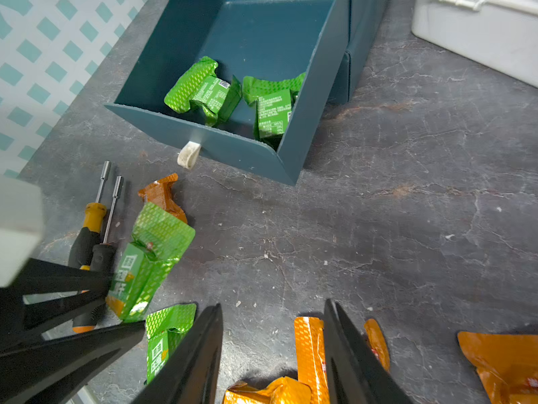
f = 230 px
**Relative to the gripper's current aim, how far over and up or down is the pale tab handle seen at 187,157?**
72 mm to the left and 27 mm up

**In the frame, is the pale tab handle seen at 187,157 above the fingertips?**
yes

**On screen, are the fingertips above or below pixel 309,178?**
below

